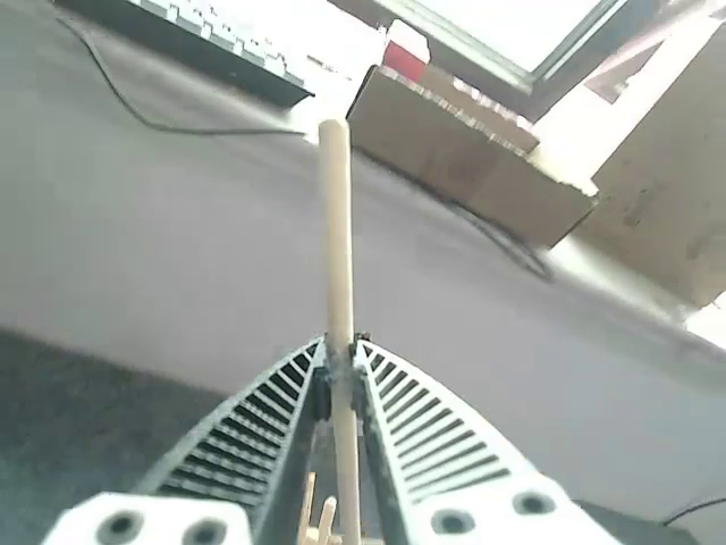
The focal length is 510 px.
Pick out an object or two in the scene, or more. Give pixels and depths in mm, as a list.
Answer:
- single chopstick [336,227]: 122 mm

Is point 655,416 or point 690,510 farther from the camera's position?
point 690,510

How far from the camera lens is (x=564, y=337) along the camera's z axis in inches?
18.50

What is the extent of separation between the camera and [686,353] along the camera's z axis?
0.448 meters

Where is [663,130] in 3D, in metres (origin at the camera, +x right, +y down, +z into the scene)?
(0.234, -0.111, 0.400)

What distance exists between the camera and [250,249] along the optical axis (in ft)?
1.351

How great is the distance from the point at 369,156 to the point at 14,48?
0.736 feet

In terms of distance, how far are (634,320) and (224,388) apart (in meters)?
0.370

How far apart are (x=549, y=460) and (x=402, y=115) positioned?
1.430 ft

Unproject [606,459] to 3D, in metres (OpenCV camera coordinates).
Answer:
(0.270, 0.207, 0.570)

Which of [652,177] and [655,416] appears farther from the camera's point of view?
[655,416]

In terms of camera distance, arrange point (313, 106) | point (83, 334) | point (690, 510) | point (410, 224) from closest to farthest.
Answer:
1. point (313, 106)
2. point (410, 224)
3. point (83, 334)
4. point (690, 510)

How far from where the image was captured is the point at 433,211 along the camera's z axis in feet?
1.201

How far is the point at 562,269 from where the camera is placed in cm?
38.6

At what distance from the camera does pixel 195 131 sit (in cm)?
30.7

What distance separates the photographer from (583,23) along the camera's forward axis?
0.637 meters

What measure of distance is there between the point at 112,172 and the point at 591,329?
1.367ft

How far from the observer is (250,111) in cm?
30.6
